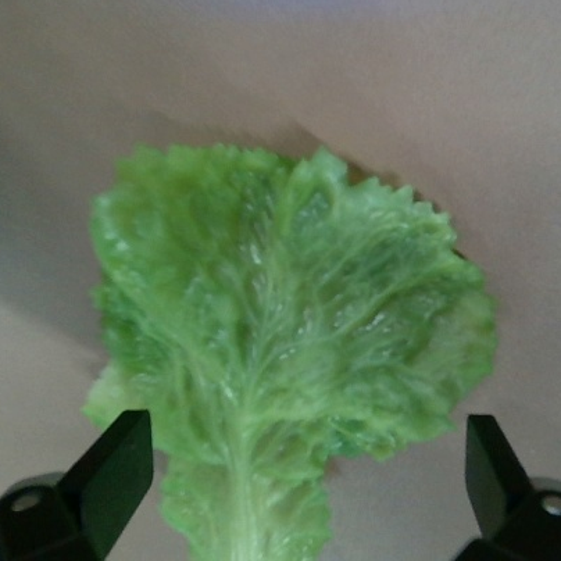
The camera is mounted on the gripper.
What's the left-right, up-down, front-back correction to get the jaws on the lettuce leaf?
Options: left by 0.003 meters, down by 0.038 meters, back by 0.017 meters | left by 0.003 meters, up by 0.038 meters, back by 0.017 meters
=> left by 0.003 meters, up by 0.038 meters, back by 0.017 meters
